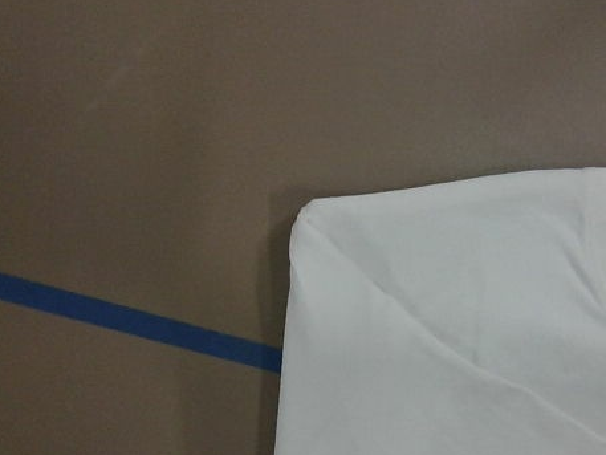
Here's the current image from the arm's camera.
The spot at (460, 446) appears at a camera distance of 262 millimetres.
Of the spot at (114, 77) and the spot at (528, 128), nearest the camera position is the spot at (114, 77).
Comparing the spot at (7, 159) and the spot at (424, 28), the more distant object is the spot at (424, 28).
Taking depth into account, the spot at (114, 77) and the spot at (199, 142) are 45 millimetres apart.
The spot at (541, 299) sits 284 millimetres from the camera.
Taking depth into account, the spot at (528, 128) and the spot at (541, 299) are 89 millimetres apart.
